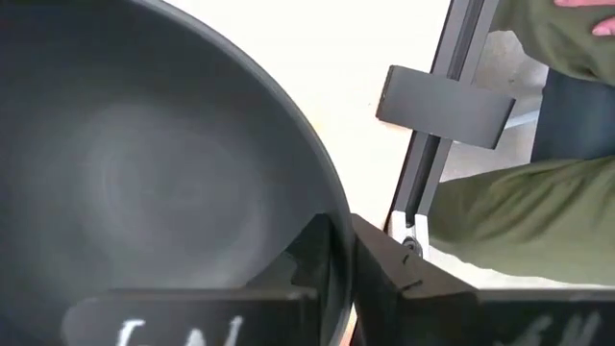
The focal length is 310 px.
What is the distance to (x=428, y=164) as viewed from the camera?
0.18 meters

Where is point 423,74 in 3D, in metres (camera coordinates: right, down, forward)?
(0.057, -0.051, 0.157)

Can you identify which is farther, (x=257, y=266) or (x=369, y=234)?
(x=257, y=266)

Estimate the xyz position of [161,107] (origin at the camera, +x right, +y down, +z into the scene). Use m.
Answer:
(-0.062, -0.029, 0.130)

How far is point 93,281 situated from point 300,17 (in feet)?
0.52

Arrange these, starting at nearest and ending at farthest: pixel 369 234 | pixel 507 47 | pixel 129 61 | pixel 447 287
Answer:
pixel 447 287, pixel 369 234, pixel 129 61, pixel 507 47

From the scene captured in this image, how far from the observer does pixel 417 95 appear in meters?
0.16

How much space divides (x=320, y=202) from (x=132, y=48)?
0.275 ft

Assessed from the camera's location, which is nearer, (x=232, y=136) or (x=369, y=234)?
(x=369, y=234)

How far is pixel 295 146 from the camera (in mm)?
112

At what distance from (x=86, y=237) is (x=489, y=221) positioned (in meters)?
0.50

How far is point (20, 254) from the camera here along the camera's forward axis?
0.434 ft

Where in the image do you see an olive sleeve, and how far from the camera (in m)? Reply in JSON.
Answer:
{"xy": [519, 203], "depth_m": 0.438}

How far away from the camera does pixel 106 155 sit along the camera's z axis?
5.43 inches

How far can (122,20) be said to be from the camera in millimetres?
94

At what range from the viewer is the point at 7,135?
11.9cm

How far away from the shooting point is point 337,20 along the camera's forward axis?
0.15 m

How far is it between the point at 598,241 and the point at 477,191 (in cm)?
15.6
